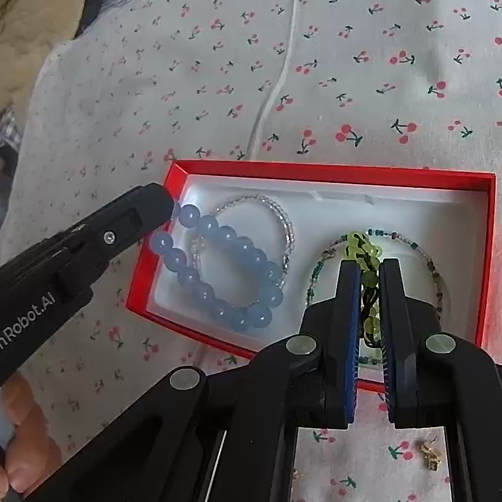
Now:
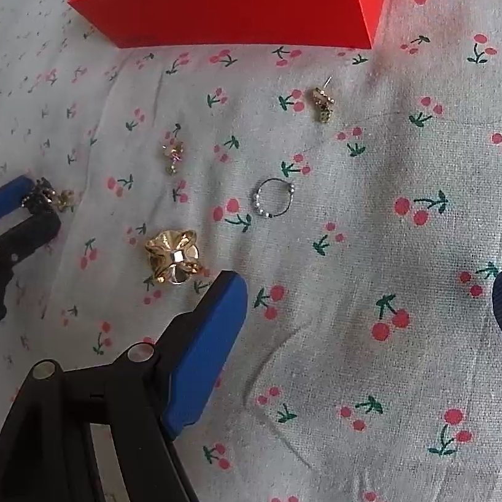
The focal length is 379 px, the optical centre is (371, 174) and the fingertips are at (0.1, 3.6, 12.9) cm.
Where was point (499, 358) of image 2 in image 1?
out of view
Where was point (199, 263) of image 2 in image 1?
out of view
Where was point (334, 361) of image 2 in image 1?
out of view
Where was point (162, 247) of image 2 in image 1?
out of view
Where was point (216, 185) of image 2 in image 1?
out of view
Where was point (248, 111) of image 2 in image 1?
[360, 457]
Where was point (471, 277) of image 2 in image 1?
out of view
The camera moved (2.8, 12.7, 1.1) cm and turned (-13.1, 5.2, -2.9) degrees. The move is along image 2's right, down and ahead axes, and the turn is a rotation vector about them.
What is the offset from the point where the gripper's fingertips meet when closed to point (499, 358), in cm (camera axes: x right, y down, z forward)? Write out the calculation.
Same point in image 1: out of view, so can't triangulate
Depth ≈ 11.1 cm
Right of the camera ≈ 4.3 cm
Down from the camera ≈ 6.2 cm
From the fingertips = (right, down, depth) − fingertips = (4.3, 6.2, 11.1) − (0.1, 3.6, 12.9) = (4.2, 2.6, -1.8) cm
Between the fingers? no
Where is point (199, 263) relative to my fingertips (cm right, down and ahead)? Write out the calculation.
Same point in image 1: out of view, so can't triangulate
Depth ≈ 14.2 cm
Right of the camera ≈ -7.1 cm
Down from the camera ≈ 3.7 cm
From the fingertips = (right, down, depth) − fingertips = (-7.1, 3.7, 14.2) − (0.1, 3.6, 12.9) = (-7.2, 0.1, 1.3) cm
Between the fingers? no
